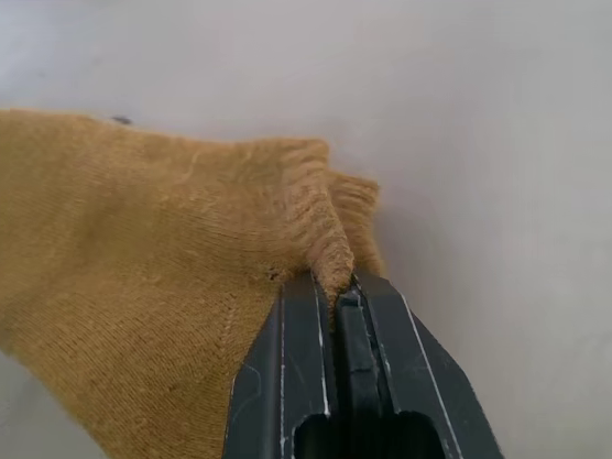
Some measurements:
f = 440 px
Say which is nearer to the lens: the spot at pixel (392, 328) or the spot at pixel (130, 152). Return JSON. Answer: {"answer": "spot at pixel (392, 328)"}
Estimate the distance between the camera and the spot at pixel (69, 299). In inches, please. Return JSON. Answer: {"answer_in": 4.1}
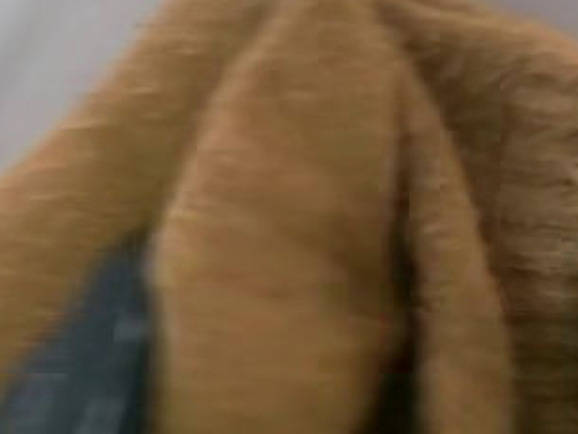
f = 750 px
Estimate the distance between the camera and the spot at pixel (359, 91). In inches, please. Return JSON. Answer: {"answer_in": 3.3}
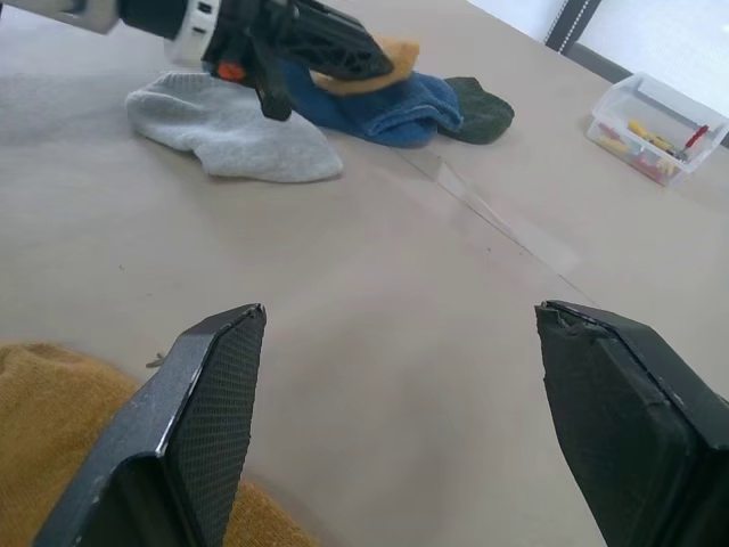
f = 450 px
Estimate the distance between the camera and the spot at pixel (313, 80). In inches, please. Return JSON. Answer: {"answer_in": 12.4}
